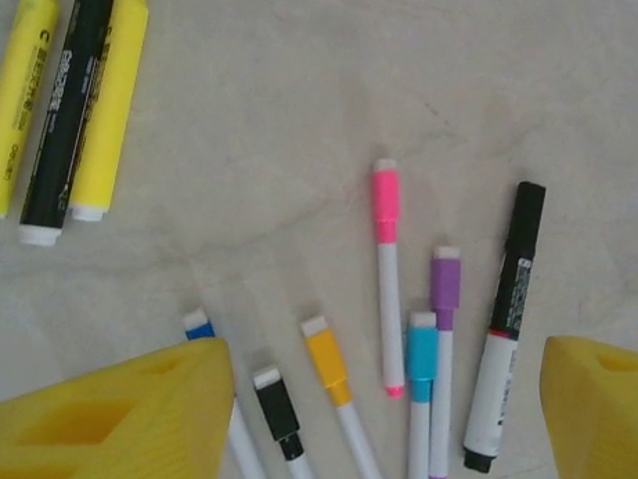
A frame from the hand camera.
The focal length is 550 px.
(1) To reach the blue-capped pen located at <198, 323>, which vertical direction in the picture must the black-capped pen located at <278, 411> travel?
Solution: Up
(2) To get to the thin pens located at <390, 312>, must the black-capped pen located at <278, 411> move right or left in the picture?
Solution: Right
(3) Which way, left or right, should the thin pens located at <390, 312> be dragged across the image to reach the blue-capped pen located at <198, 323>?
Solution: Left
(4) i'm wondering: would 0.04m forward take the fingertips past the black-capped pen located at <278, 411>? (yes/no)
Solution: No
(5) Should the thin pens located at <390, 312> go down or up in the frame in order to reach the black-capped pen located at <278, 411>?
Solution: Down
